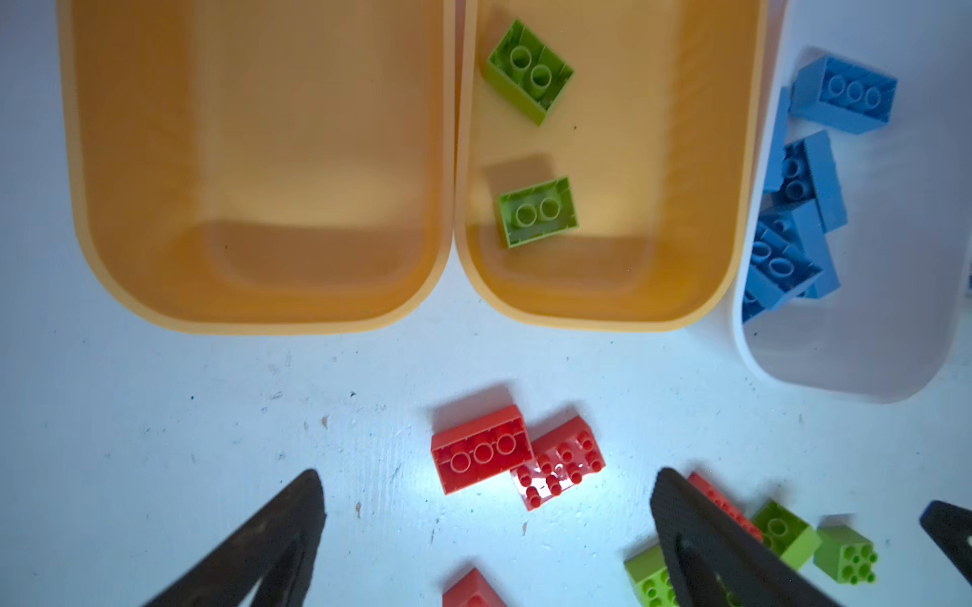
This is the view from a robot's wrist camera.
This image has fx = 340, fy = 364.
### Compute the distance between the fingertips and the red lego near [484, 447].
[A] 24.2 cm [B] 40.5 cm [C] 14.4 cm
C

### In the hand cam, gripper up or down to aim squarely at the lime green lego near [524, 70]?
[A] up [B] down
A

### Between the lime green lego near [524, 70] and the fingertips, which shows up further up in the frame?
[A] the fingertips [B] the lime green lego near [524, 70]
B

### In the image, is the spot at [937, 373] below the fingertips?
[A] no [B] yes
A

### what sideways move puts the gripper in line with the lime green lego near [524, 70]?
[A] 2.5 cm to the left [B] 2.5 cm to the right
B

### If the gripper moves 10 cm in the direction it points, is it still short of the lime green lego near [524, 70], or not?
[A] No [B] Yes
B

